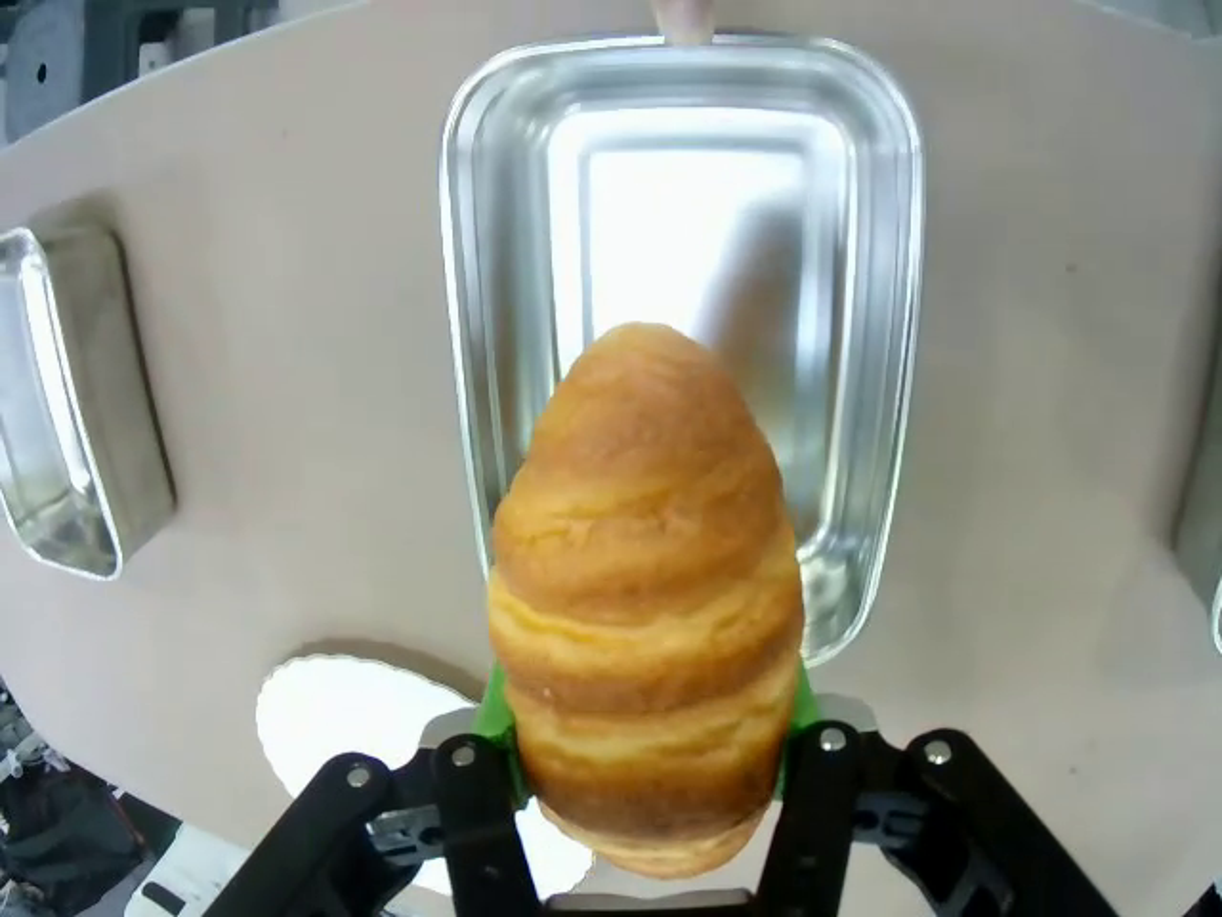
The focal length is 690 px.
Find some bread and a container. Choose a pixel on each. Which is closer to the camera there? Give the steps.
Bread: pixel (646, 583), depth ≈ 9.2 cm
Container: pixel (58, 409), depth ≈ 32.3 cm
Compare the depths: 9.2 < 32.3
Answer: bread
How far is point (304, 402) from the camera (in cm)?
28.1
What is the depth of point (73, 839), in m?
1.41
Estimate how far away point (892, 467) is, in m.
0.18
